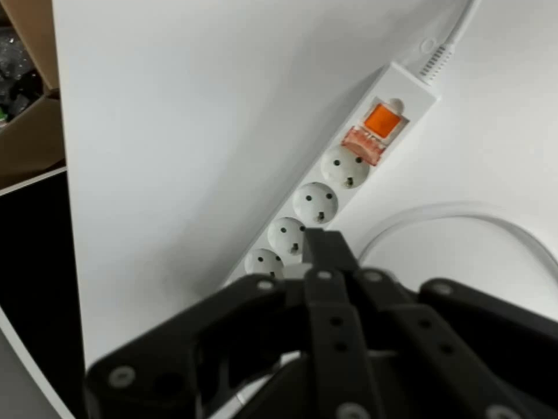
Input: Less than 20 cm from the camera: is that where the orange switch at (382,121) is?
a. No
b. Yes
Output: a. No
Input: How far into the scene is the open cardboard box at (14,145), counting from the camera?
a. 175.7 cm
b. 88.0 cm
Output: b. 88.0 cm
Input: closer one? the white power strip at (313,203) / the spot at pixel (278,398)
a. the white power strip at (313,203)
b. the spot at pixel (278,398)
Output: b. the spot at pixel (278,398)
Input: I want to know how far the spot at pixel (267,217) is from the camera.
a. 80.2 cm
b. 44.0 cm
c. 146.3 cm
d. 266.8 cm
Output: b. 44.0 cm
